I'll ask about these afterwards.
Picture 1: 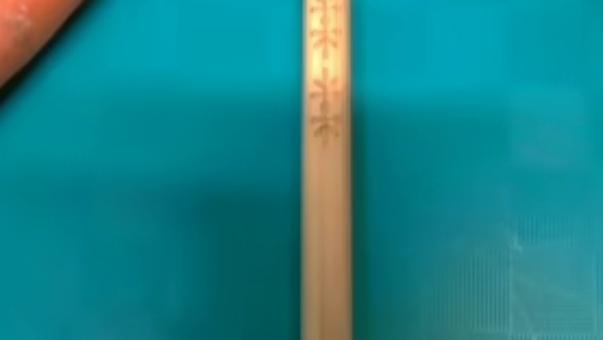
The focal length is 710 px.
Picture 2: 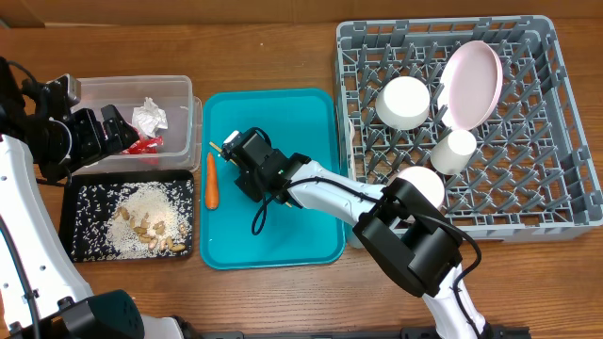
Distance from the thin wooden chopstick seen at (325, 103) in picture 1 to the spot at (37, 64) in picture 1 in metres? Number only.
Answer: 0.045
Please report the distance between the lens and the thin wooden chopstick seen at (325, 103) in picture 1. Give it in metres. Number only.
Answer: 0.104
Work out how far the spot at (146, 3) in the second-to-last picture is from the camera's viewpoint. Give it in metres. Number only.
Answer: 0.112
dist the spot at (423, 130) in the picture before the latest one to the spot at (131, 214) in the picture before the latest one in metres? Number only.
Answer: 0.046
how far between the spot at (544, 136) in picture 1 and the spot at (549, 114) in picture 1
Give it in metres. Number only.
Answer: 0.004
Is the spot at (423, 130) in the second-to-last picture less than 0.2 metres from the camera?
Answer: Yes.
